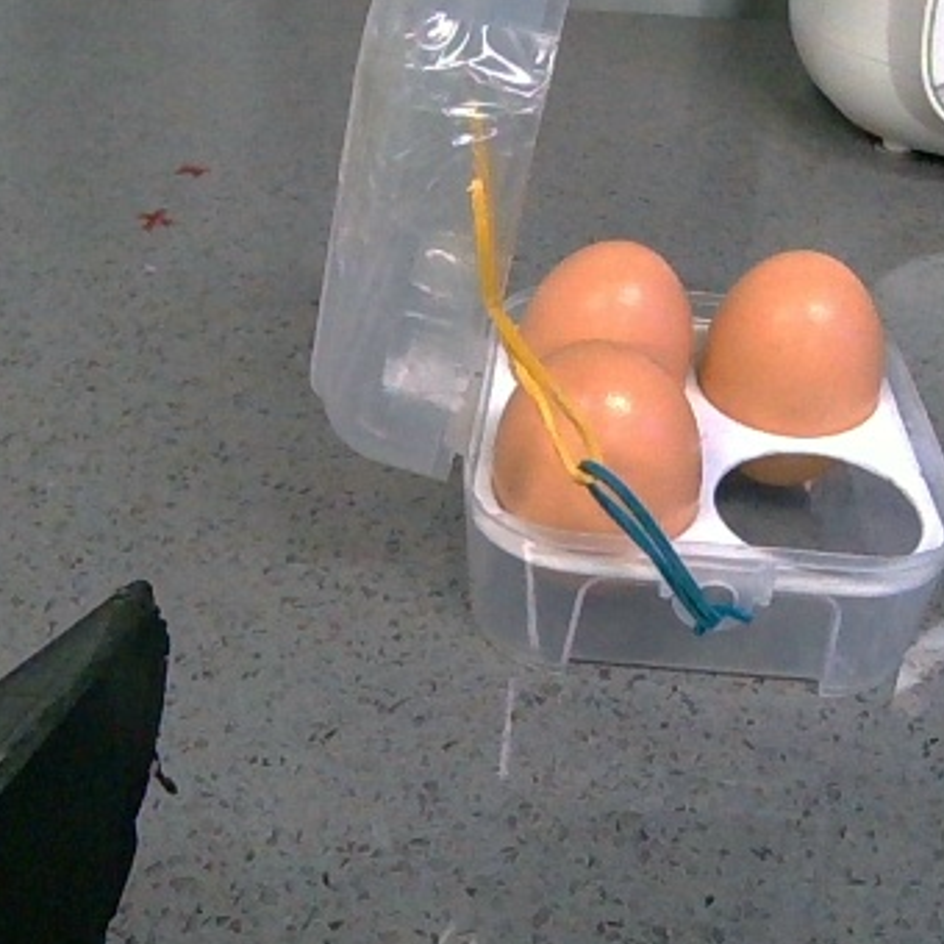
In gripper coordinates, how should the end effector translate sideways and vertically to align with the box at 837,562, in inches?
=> 2.0 in right, then 2.4 in down
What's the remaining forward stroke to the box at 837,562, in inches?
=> ~3.3 in
